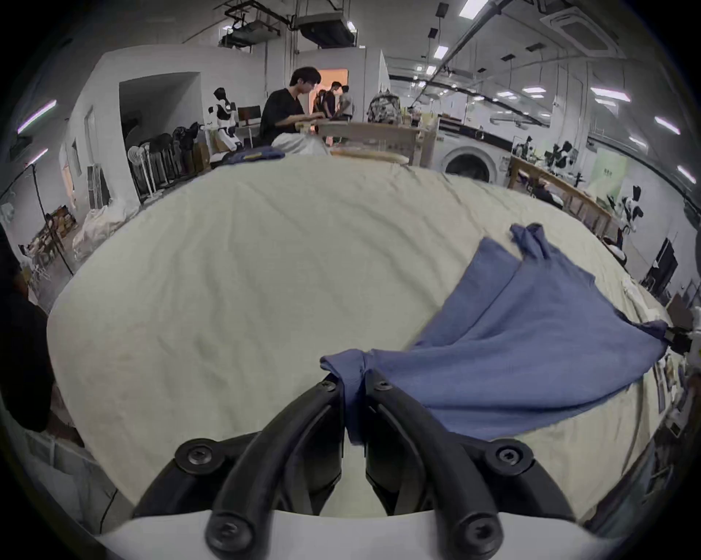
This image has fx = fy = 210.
Depth comparison of the point at (438, 125) and the point at (447, 321): the farther is the point at (438, 125).
From the lens, the point at (297, 189) is about 46.6 cm away.
The depth of the point at (221, 129) is 236.4 cm.
The photo places the point at (174, 281) at a depth of 22.9 cm.
In terms of distance to the camera, between the point at (300, 192) and the point at (276, 318) the larger belongs to the point at (300, 192).
